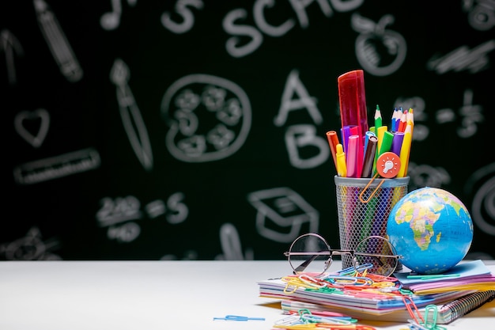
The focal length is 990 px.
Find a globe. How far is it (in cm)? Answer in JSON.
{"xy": [430, 230], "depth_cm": 103.8}
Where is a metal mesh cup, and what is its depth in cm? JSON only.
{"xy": [365, 211], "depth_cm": 113.5}
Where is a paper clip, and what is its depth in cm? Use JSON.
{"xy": [238, 318], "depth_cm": 101.9}
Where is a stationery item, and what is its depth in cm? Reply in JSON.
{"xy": [353, 100], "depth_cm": 117.2}
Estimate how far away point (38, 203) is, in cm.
144.2
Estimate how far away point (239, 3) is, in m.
1.41
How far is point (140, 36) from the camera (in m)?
1.43
